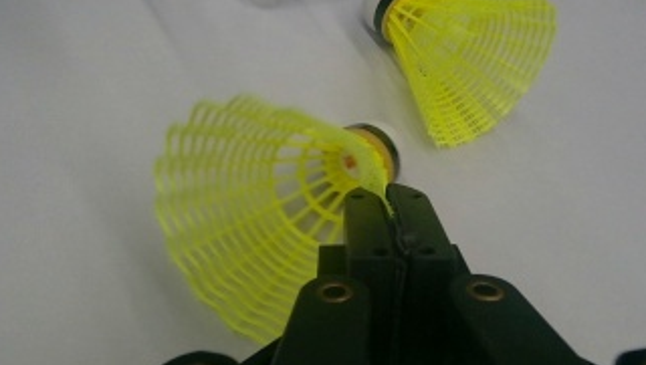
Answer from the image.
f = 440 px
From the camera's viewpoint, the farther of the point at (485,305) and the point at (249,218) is the point at (249,218).
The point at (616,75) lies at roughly 26.1 cm from the camera.
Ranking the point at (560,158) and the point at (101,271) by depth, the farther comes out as the point at (560,158).
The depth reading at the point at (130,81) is 15.7 cm.
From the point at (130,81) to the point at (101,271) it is 6.9 cm.
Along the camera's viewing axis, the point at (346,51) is 19.9 cm out.
